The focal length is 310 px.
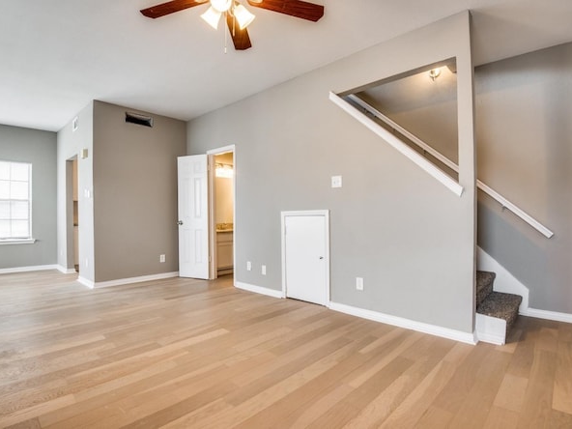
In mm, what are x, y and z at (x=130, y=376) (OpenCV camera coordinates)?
(-1043, 1090, 2104)

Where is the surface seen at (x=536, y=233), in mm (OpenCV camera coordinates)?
(2629, 198, 3237)

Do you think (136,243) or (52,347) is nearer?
(52,347)

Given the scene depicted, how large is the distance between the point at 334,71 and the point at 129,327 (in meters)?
3.45

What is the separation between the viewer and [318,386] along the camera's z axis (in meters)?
1.94

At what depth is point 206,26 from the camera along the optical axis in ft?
9.43

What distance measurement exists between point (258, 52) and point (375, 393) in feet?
10.7

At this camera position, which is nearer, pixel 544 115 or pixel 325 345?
pixel 325 345

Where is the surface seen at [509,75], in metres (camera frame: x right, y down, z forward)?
(2.42, -1.50, 3.35)

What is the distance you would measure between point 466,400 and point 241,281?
10.9 ft

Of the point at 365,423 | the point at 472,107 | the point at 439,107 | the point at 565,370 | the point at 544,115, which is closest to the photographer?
the point at 365,423

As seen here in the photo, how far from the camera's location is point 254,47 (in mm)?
3219

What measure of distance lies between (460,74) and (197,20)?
2338mm

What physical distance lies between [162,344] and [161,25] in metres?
2.81

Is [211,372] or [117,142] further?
[117,142]

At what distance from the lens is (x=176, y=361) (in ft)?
7.55

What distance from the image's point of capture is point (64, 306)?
378cm

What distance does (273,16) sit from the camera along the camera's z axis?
270cm

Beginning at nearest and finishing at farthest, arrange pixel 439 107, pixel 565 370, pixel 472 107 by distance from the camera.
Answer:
1. pixel 565 370
2. pixel 472 107
3. pixel 439 107

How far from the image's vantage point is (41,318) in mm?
3347

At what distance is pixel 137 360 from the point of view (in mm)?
2327

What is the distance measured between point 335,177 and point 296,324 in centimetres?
162

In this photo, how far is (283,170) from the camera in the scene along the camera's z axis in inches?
160
